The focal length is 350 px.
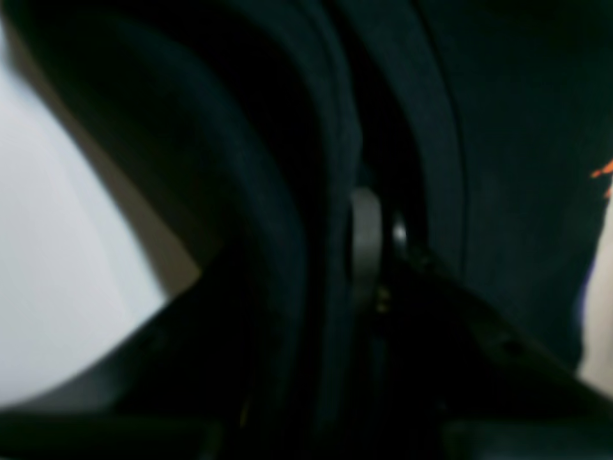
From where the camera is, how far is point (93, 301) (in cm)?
9.7

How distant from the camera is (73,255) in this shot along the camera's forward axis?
94mm

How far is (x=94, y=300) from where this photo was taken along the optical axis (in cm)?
9.8

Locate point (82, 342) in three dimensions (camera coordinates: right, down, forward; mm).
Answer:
(-60, 30, 97)

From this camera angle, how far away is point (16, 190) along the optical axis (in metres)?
0.086

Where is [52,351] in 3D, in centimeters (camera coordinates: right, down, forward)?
(-6.6, 3.1, 9.3)

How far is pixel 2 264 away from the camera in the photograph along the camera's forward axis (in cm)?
8.5

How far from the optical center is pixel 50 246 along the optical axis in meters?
0.091

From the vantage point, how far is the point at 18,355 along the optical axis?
89 mm

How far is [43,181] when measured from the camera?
8.9 centimetres

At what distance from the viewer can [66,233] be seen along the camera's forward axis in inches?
3.63

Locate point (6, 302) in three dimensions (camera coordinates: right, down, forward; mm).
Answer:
(-71, 17, 86)

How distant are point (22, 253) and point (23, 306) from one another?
0.013 meters
